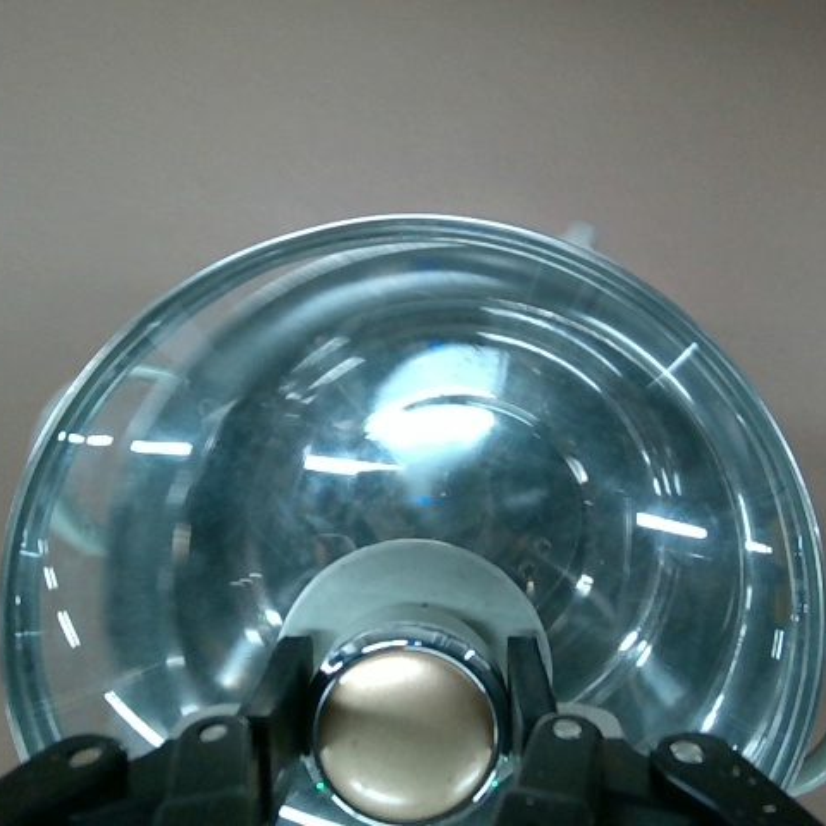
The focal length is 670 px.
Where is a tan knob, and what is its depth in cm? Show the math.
Position in the image: (406, 732)
Opposite edges: (315, 735), (494, 735)
Span in pixels = 494 - 315 = 179 px
Physical span: about 3.8 cm
Depth = focal length * physical span / span in pixels = 670 * 3.8 / 179 = 14.2 cm
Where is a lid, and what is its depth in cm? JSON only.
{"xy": [465, 382], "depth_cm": 24.1}
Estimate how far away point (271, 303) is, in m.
0.203
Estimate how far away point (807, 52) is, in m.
0.345
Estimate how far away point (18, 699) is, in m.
0.201
